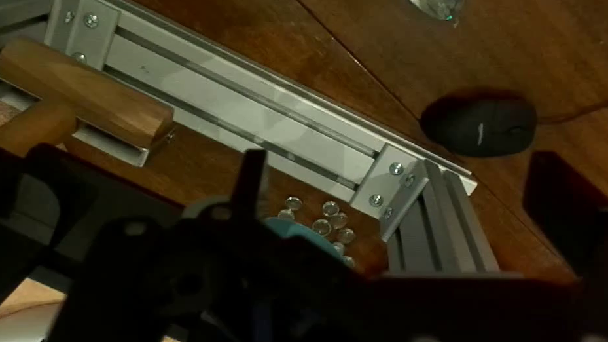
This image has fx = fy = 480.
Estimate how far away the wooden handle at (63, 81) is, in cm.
30.9
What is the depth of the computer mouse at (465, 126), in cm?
45.5
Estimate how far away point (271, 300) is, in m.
0.094
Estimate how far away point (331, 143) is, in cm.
46.4
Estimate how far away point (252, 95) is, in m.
0.458
